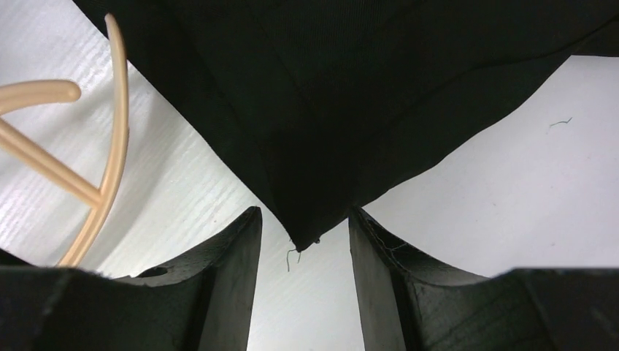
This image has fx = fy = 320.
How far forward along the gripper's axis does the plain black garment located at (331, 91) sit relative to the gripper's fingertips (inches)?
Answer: 2.7 in
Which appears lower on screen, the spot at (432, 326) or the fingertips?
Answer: The spot at (432, 326)
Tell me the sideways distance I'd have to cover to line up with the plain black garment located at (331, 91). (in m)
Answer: Right: 0.015 m
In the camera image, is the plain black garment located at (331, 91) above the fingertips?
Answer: Yes
